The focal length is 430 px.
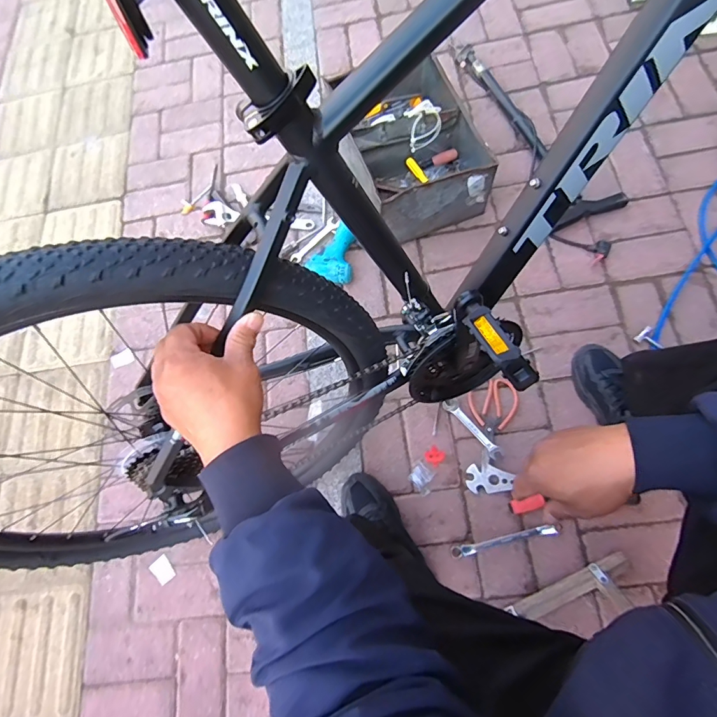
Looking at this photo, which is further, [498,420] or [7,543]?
[498,420]

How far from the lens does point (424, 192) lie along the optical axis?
910 millimetres

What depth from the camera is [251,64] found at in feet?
0.94

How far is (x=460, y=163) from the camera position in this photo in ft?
3.56

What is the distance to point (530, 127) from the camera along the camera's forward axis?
41.95 inches

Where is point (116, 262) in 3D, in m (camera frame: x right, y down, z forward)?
(-0.200, -0.079, 0.353)

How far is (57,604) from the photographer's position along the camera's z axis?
889mm

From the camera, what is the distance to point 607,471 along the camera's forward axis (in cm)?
38.1

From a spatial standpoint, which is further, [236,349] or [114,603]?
[114,603]

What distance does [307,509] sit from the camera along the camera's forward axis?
33.3 cm

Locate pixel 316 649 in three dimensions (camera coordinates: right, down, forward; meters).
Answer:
(-0.028, 0.196, 0.287)

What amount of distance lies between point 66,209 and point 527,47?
1360mm

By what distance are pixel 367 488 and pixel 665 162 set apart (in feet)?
3.41

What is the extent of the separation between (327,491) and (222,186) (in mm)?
841

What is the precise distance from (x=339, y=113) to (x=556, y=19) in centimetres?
130.7

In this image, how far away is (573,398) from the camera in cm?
88.5

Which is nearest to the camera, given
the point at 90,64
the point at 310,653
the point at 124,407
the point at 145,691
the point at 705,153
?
the point at 310,653

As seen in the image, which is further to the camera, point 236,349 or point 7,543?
point 7,543

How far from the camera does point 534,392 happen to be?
2.973 feet

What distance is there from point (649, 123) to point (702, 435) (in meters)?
1.06

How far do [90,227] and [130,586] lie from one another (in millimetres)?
919

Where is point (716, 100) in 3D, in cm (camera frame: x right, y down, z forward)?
(88.3, -63.6, 105.3)

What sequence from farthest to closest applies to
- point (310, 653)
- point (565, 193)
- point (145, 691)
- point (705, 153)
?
1. point (705, 153)
2. point (145, 691)
3. point (565, 193)
4. point (310, 653)
